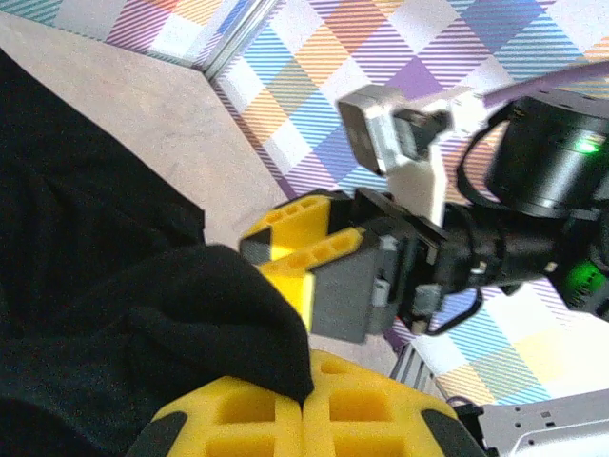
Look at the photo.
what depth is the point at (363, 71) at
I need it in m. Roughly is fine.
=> I'd say 0.71 meters.
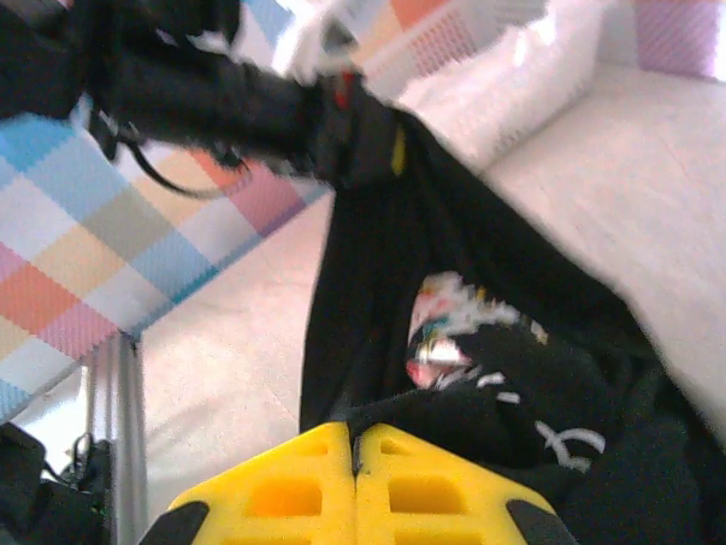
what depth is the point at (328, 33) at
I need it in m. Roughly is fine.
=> I'd say 0.28 meters.
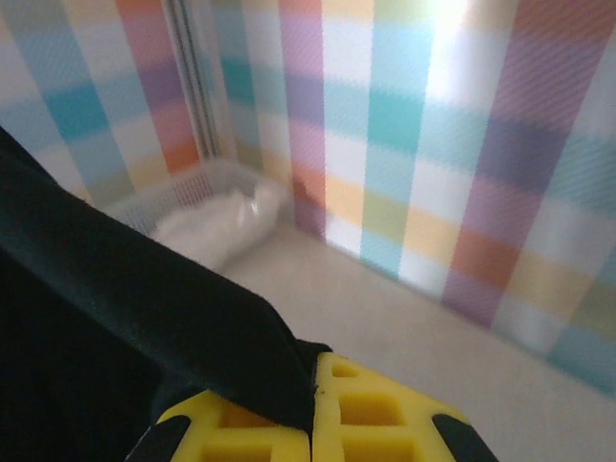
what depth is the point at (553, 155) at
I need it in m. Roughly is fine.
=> I'd say 0.43 meters.
